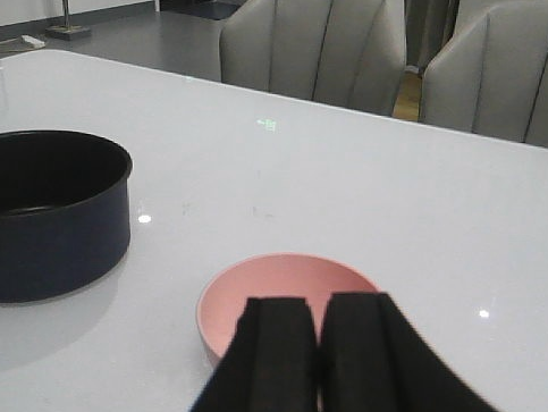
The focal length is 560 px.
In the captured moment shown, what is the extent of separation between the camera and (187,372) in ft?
1.352

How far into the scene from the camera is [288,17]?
1.420m

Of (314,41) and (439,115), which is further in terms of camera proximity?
(314,41)

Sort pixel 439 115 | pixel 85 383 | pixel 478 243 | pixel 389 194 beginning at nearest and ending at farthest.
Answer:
pixel 85 383, pixel 478 243, pixel 389 194, pixel 439 115

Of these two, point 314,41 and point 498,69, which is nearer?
point 498,69

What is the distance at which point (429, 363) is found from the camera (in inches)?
3.47

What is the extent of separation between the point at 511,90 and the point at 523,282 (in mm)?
830

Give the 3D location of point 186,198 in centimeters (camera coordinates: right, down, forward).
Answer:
(-9.8, -0.9, 63.7)

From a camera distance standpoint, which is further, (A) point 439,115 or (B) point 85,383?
(A) point 439,115

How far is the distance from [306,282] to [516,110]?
0.998 m

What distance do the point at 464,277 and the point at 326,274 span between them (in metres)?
0.170

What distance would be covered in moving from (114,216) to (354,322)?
40.7cm

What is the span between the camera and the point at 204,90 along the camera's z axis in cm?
98.1

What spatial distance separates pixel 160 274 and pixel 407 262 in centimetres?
23.7

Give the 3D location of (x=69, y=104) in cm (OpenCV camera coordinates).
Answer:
(-31.2, -15.5, 87.5)

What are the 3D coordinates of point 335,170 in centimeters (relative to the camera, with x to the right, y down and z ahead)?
(8.0, -4.6, 72.4)

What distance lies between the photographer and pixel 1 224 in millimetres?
423

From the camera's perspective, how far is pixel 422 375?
85mm

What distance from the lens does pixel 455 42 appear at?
1.210 metres

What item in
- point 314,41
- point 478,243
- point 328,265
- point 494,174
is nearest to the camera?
point 328,265

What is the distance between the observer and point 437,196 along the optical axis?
67.6 cm

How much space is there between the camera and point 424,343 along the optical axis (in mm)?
95

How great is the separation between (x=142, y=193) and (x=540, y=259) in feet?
1.423
